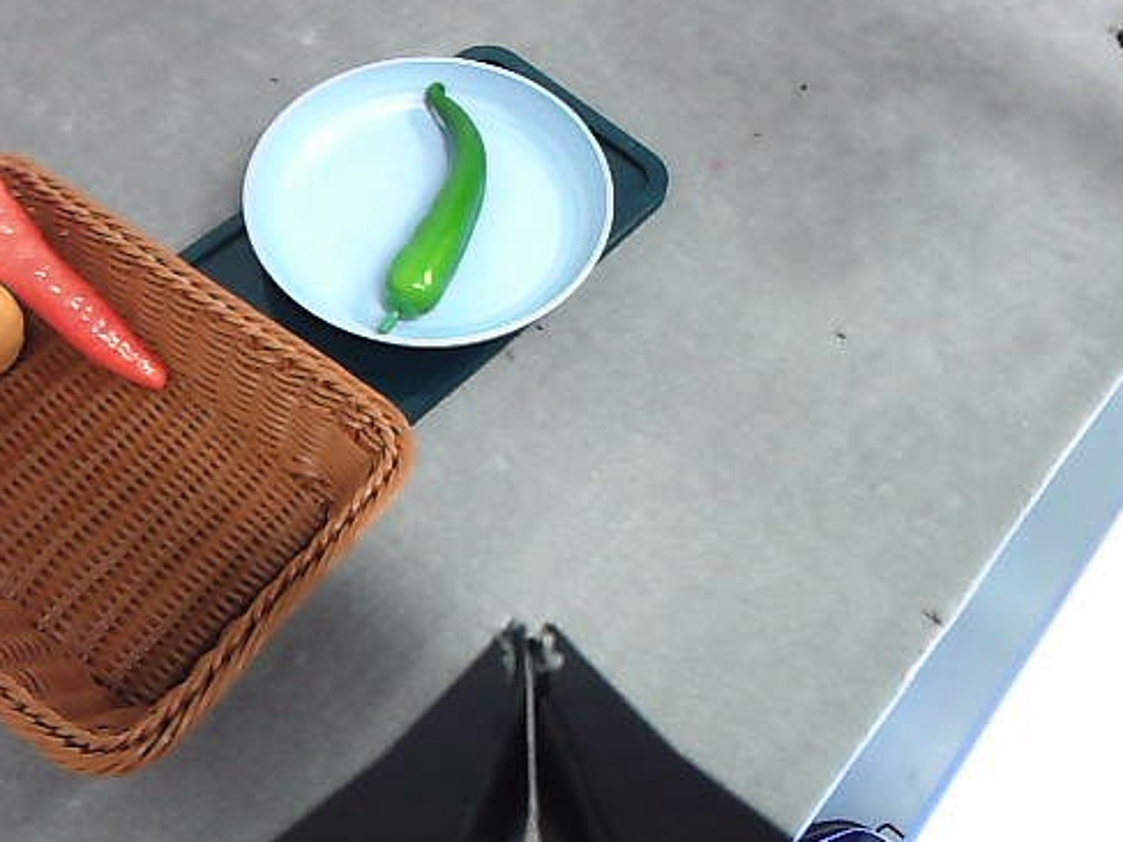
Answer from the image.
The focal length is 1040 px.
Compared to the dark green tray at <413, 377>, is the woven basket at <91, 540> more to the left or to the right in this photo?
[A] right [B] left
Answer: B
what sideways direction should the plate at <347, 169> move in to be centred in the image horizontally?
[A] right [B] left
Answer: A
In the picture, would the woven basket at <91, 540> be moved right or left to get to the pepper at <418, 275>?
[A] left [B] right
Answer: B
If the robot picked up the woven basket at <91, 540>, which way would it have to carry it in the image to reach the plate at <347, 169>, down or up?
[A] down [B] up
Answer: B
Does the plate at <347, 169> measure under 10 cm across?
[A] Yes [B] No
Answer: B
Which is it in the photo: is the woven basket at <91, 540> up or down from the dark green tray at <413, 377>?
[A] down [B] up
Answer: A
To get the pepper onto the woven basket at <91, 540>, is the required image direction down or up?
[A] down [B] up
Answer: A
